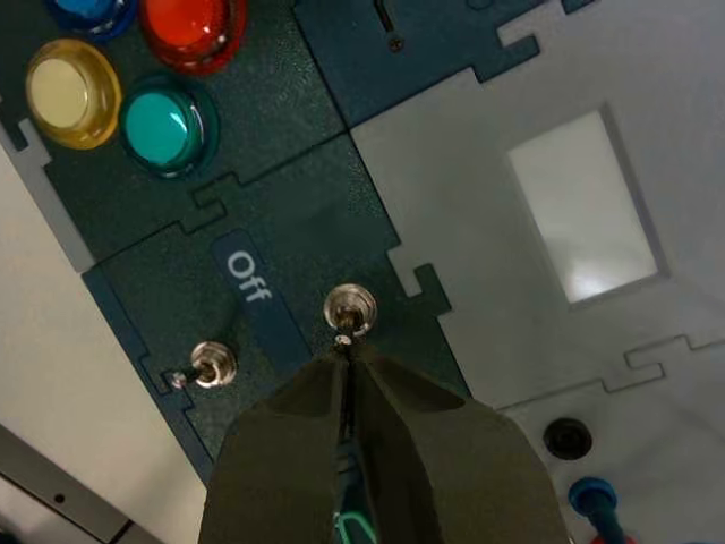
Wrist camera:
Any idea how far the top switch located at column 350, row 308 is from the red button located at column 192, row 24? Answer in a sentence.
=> Taking depth into account, the top switch located at column 350, row 308 and the red button located at column 192, row 24 are 9.5 cm apart.
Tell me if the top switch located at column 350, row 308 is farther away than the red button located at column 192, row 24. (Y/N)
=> Y
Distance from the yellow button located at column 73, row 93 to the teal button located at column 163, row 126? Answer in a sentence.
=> Going straight from the teal button located at column 163, row 126 to the yellow button located at column 73, row 93 covers 3.2 cm.
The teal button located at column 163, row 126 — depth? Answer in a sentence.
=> From where the picture was taken, the teal button located at column 163, row 126 is about 13.8 cm away.
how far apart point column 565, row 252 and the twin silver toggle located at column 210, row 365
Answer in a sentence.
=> The twin silver toggle located at column 210, row 365 lies at a distance from point column 565, row 252 of about 11.9 cm.
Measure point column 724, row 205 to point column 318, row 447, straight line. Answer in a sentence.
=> Going straight from point column 724, row 205 to point column 318, row 447 covers 12.6 cm.
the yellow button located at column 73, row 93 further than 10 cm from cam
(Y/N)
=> Y
